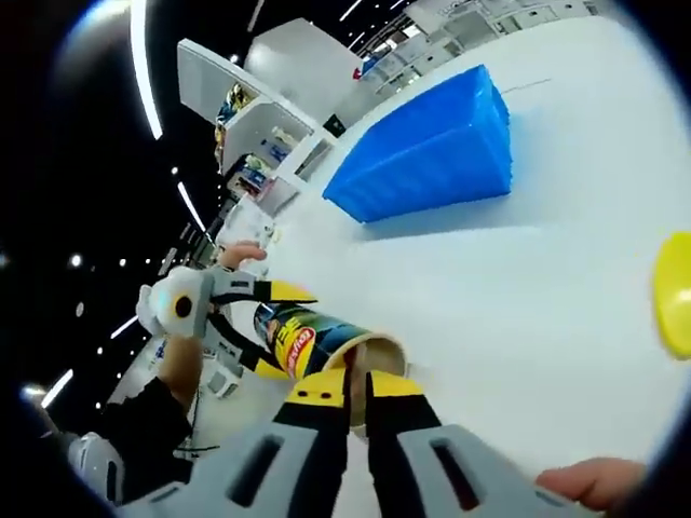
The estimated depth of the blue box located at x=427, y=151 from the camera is 0.162 m.
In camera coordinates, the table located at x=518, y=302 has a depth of 0.114 m.
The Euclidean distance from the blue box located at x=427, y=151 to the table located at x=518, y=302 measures 0.131 m.
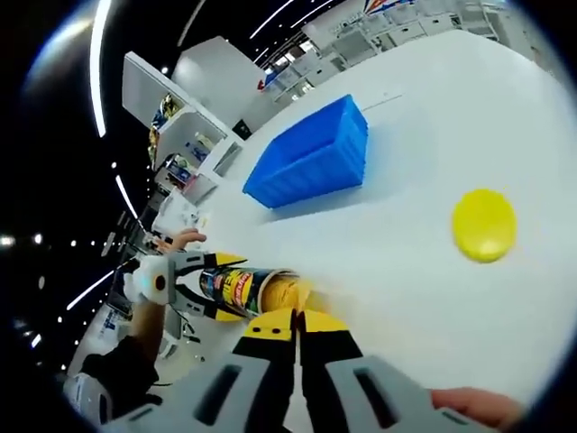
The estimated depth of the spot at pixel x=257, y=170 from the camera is 0.385 m.
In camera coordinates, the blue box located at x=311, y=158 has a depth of 0.235 m.
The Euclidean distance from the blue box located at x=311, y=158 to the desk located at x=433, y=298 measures 0.208 m.
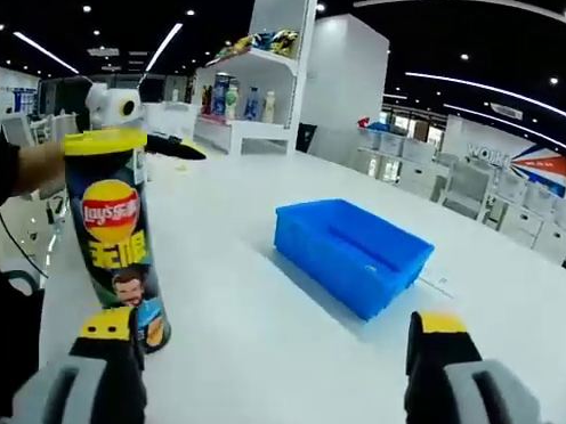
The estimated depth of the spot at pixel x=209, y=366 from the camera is 0.198 m.
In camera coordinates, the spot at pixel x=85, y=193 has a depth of 0.117 m.
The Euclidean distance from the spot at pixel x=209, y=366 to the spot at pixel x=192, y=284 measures 0.132 m.
